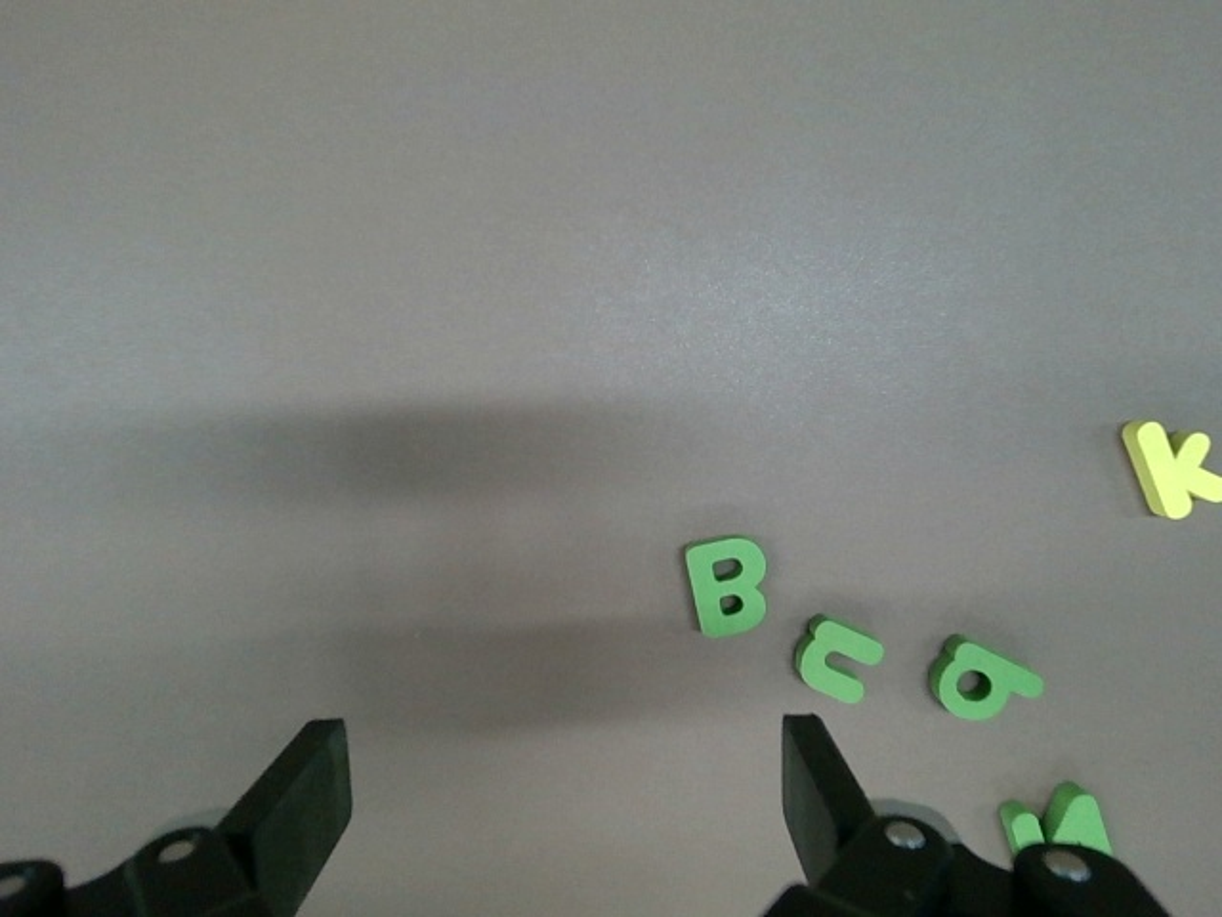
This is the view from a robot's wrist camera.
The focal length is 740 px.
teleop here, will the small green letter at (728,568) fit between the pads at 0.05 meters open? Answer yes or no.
yes
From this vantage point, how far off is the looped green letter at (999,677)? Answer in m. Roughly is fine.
approximately 0.24 meters
